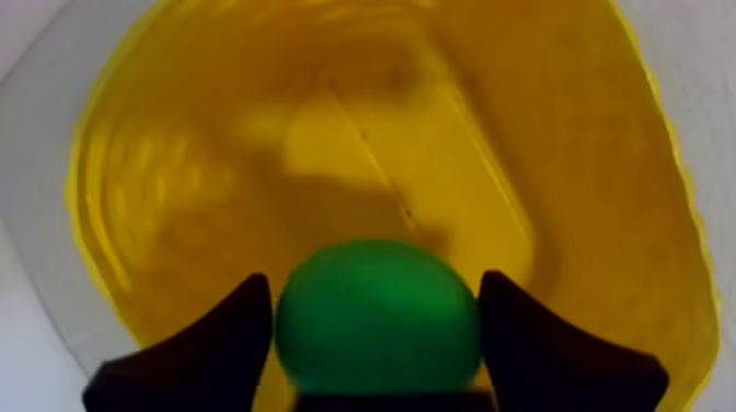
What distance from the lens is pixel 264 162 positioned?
219mm

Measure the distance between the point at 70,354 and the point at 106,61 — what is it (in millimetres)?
259

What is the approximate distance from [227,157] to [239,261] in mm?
57

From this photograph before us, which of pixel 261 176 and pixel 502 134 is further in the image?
pixel 261 176

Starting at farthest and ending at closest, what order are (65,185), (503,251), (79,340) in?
1. (79,340)
2. (65,185)
3. (503,251)

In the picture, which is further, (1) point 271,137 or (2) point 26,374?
(2) point 26,374

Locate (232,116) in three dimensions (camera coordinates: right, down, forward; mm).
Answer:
(-71, -49, 212)

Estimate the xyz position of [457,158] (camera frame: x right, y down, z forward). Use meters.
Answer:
(0.046, -0.026, 0.214)

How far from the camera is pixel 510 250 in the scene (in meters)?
0.22

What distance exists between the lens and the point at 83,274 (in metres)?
0.27

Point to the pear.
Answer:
[378,324]

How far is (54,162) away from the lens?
0.25 metres

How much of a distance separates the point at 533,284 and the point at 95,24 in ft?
1.06

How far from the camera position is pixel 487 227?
0.22 meters

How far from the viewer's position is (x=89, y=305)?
0.28 meters

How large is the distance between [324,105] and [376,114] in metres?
0.03

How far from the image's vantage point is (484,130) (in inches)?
8.08

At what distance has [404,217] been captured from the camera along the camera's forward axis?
22.4 centimetres
